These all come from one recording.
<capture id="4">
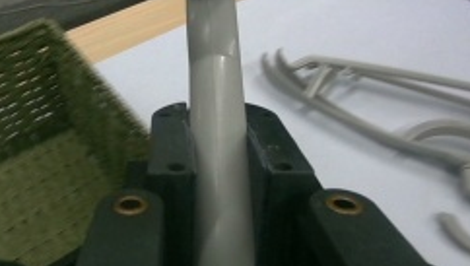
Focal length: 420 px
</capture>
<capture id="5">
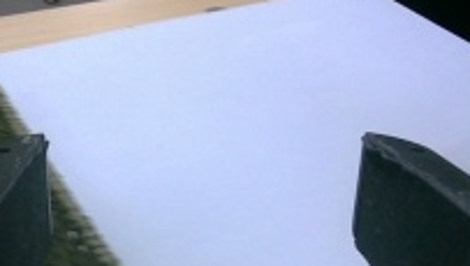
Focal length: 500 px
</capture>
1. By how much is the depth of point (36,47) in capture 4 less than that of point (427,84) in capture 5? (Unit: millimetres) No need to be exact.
237 millimetres
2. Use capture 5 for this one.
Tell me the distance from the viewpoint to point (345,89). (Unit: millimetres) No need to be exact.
522 millimetres
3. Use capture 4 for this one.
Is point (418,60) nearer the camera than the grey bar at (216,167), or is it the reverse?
The grey bar at (216,167)
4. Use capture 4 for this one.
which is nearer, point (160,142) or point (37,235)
Point (160,142)
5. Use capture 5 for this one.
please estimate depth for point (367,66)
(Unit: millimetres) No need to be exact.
567 millimetres
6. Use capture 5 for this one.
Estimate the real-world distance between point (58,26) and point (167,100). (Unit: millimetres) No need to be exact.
178 millimetres
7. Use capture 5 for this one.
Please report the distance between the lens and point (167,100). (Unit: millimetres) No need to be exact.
438 millimetres
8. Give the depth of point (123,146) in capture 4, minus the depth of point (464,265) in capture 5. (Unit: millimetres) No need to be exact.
233 millimetres
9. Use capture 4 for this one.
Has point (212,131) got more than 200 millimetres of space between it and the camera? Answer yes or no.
No
